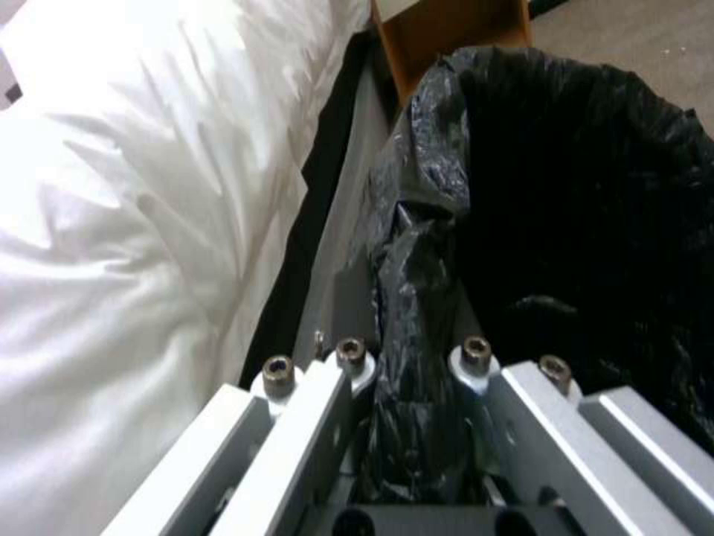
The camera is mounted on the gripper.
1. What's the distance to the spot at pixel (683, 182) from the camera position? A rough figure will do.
around 17 cm
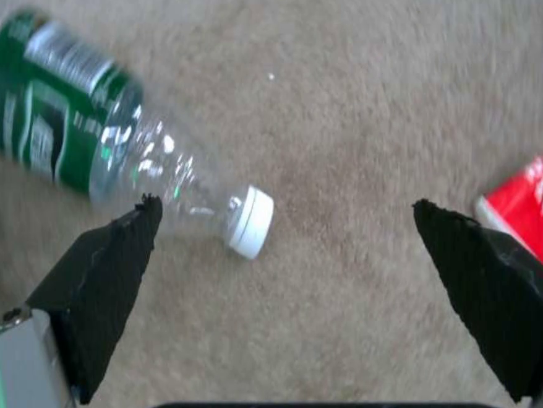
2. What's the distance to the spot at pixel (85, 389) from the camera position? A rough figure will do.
around 7 cm
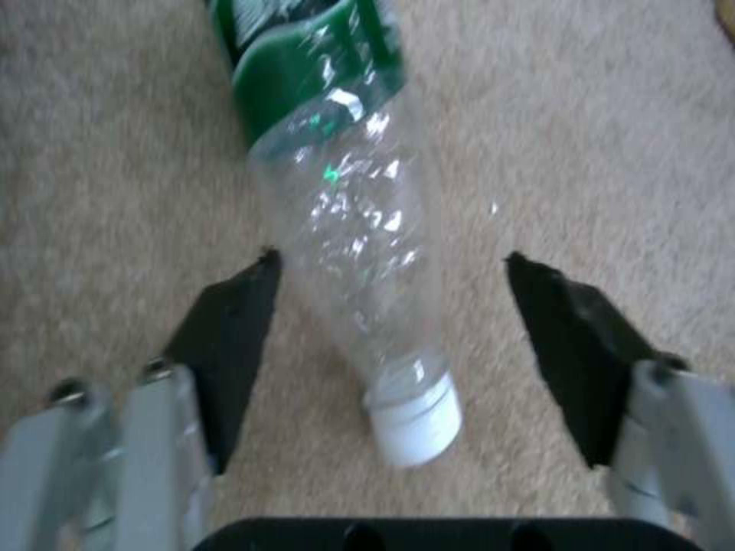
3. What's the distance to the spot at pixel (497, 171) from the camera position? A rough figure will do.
around 19 cm
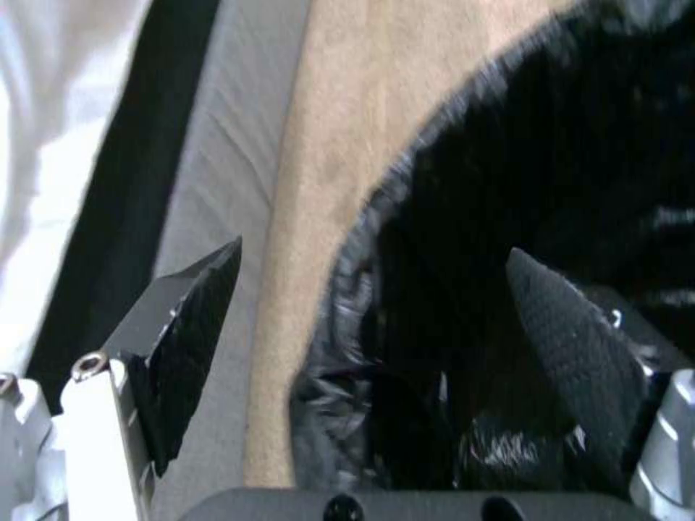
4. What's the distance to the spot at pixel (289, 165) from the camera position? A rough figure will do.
around 62 cm
